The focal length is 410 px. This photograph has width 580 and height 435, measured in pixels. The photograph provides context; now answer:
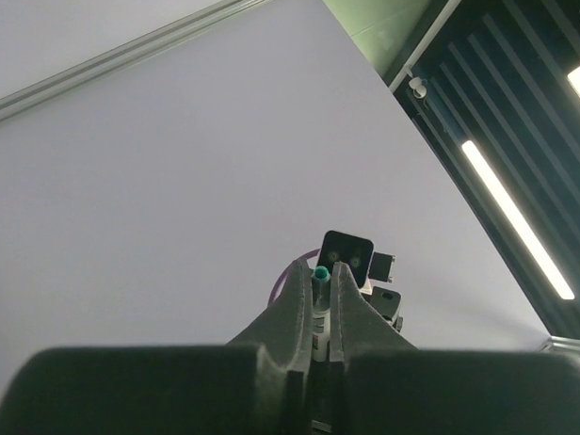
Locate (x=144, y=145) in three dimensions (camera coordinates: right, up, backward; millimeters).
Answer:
(-292, 146, -855)

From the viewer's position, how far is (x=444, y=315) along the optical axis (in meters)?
0.846

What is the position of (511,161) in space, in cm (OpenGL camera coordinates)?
(129.5, 32.8, -223.5)

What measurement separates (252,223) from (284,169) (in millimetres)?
134

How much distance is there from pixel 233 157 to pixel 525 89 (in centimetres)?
175.1

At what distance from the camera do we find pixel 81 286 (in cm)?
79.3

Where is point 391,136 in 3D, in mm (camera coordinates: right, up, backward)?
(233, 187, -909)

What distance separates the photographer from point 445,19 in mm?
2034

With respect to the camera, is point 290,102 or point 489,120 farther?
point 489,120

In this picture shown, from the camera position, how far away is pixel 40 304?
0.779m

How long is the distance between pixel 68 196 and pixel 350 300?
33.26 inches

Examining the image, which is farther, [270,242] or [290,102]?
[290,102]

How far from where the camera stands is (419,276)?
857 millimetres

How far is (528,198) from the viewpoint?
7.489 feet

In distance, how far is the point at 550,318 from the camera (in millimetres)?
2744

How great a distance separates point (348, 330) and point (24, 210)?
0.886 m

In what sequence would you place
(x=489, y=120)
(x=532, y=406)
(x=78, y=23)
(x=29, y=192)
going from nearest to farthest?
(x=532, y=406) < (x=78, y=23) < (x=29, y=192) < (x=489, y=120)

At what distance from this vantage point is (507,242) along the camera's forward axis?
8.873 feet

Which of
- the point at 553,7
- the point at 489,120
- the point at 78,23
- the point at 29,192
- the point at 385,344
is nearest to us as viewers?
the point at 385,344

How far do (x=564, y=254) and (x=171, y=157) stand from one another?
2411 mm

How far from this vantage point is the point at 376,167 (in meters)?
0.892

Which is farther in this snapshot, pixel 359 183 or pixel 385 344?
pixel 359 183

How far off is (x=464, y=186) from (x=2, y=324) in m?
2.687
